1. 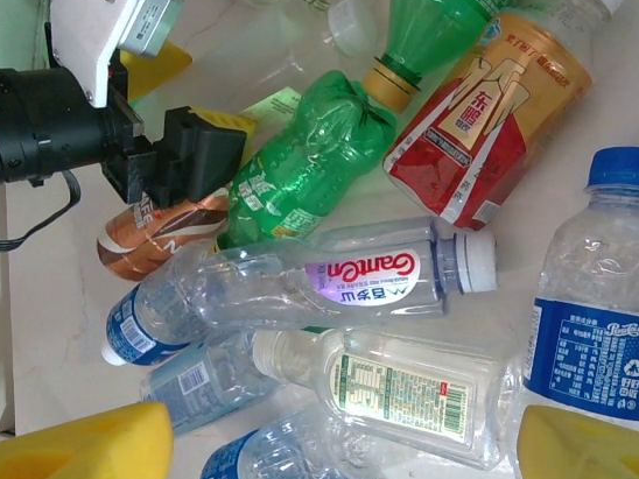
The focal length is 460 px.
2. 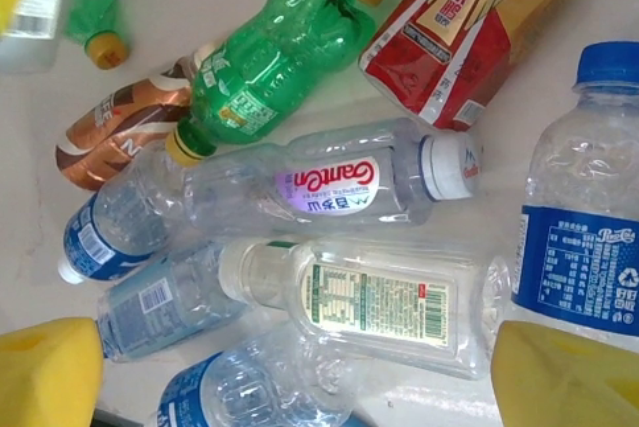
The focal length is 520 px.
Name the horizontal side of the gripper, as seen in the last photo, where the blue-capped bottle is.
right

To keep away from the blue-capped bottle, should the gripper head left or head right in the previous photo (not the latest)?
left

